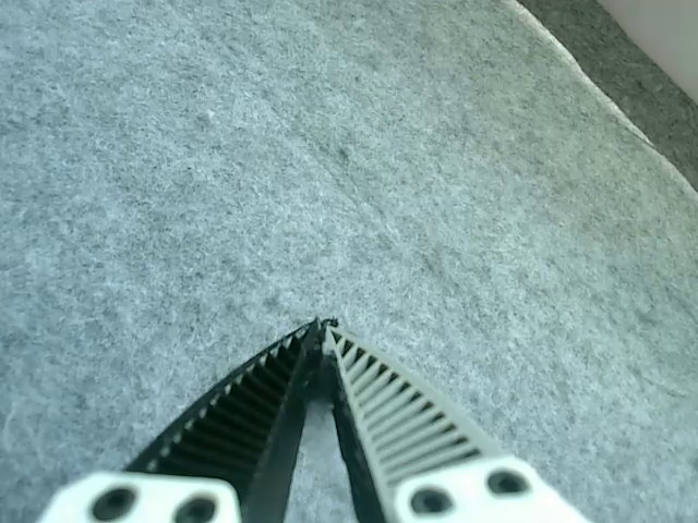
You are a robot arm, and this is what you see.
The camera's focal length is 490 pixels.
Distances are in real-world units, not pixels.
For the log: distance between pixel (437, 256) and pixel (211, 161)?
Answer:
roughly 4.1 inches
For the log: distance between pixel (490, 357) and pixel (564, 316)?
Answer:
roughly 2.0 inches
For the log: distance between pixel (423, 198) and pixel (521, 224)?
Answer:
roughly 2.2 inches
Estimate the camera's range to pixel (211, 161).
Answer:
It's roughly 7.7 inches from the lens.
